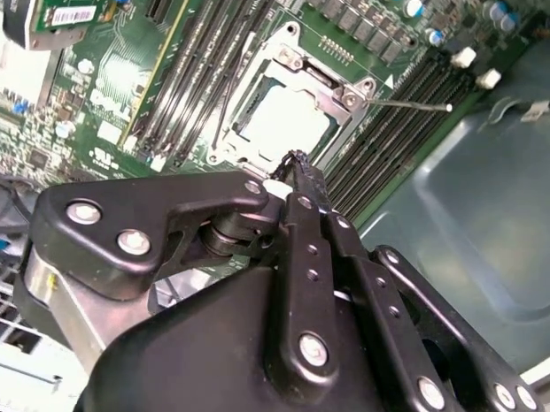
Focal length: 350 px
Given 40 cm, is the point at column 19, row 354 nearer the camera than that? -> Yep
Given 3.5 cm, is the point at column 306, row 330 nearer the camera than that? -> Nope
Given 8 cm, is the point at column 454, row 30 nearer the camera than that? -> Nope
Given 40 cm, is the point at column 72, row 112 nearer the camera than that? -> Yep
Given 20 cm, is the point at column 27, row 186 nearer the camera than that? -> Nope
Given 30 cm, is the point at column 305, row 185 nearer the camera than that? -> Yep
